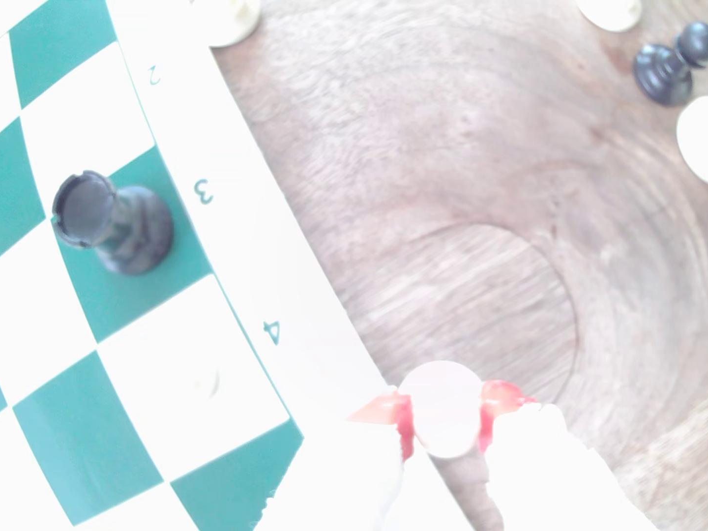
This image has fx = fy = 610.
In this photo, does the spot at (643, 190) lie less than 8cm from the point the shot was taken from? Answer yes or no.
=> No
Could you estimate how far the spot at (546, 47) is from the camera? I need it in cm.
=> 14.5cm
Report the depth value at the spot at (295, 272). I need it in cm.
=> 13.7cm
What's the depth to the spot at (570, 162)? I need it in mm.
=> 141mm
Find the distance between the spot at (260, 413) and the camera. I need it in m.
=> 0.134m
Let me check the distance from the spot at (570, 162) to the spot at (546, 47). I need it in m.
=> 0.033m
